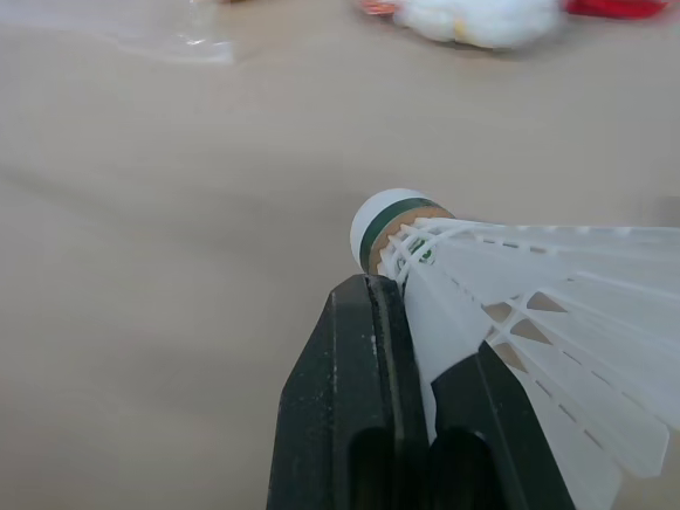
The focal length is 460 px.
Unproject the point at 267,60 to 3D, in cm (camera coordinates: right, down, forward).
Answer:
(-4.1, -10.9, 25.6)

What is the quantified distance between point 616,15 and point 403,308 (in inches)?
9.59

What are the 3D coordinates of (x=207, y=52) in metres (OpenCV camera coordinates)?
(-0.079, -0.121, 0.271)

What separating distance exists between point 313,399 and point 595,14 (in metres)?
0.264

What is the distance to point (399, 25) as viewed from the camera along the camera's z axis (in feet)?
0.887

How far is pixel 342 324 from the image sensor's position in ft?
0.232

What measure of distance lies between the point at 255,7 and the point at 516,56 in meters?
0.165

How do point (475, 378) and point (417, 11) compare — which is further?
point (417, 11)

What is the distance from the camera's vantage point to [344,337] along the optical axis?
6.8cm

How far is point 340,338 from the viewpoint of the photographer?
0.068 metres

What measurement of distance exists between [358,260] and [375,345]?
0.051 m

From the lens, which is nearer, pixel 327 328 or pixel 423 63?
pixel 327 328

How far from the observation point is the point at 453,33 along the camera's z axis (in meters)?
0.228

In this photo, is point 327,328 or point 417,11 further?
point 417,11

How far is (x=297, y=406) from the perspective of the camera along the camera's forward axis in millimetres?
62

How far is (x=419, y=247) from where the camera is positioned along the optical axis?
0.095 meters

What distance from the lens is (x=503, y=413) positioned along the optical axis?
6.0 centimetres

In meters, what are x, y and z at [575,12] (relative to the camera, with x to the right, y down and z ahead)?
(0.124, -0.128, 0.236)

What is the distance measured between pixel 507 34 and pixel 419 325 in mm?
195

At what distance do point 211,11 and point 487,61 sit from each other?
0.578 ft

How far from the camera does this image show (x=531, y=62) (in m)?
0.223
